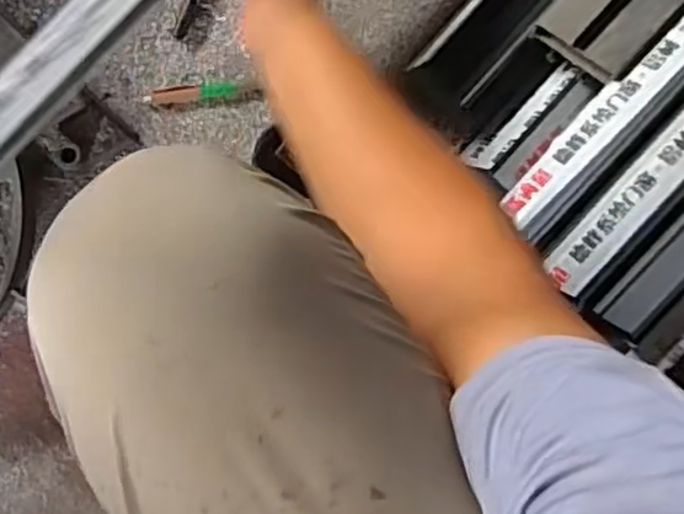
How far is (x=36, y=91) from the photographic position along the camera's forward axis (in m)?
0.531

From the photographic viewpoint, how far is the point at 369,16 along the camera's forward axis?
742 mm

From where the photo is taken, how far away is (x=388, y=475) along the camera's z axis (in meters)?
0.295

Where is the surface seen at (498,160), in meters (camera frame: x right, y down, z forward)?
(0.134, -0.088, 0.723)

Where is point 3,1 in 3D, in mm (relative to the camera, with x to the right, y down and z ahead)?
(-326, -246, 663)

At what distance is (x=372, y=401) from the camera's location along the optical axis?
0.294 meters

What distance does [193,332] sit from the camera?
0.261 meters

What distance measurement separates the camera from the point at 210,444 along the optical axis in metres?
0.273

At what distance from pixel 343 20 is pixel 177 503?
562 millimetres

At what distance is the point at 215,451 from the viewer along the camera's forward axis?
275 millimetres

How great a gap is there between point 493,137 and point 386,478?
0.513 metres

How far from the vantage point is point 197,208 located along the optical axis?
0.270 meters

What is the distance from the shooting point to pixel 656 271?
0.651 m

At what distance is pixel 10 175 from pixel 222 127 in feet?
0.697

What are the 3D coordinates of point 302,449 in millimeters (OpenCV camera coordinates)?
(-17, 72, 281)
